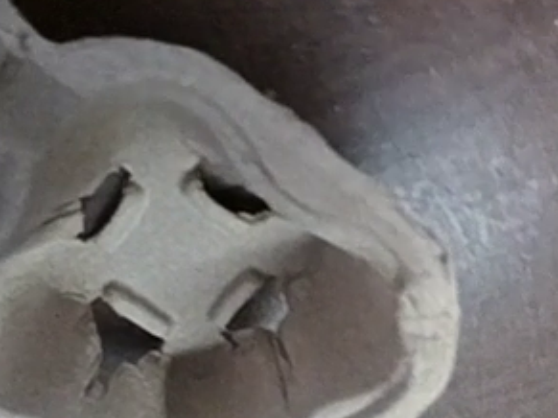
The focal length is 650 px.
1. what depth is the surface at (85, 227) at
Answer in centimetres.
Roughly 15.7 cm
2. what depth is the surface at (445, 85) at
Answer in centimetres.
Roughly 15.6 cm
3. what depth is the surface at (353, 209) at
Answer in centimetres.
Roughly 11.3 cm
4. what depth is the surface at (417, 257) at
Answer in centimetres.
Roughly 11.6 cm
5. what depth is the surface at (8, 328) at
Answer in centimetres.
Roughly 14.4 cm
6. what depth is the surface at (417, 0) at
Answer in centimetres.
Roughly 14.8 cm
